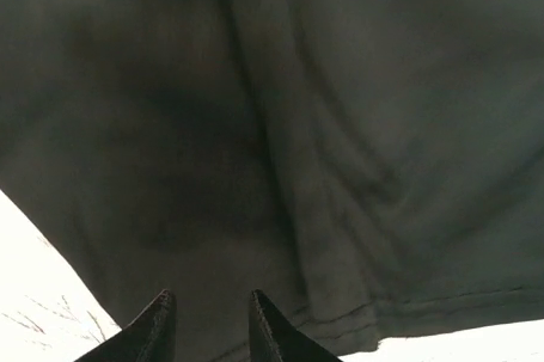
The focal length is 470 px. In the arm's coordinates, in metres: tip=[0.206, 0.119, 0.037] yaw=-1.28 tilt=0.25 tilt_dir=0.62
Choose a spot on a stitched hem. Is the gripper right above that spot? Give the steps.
Stitched hem: at (335, 329)
Spot straight below the gripper: (218, 248)
Offset right in the picture ≈ 0.047 m
Offset up in the picture ≈ -0.037 m
Picture right, in the arm's axes = (cos(yaw), sin(yaw)) = (cos(-1.28), sin(-1.28)) = (0.287, -0.958)
Picture up, in the arm's axes = (-sin(yaw), cos(yaw)) = (0.958, 0.287)
Move = offset right · picture right + offset up · picture up = 0.047 · (0.287, -0.958) + (-0.037) · (0.958, 0.287) = (-0.022, -0.056) m
New position = tip + move = (0.206, 0.119) + (-0.022, -0.056) = (0.184, 0.063) m
Distance to move = √((-0.022)² + (-0.056)²) = 0.060 m
Lined up (within 0.02 m)? 0.060 ≥ 0.02, so no
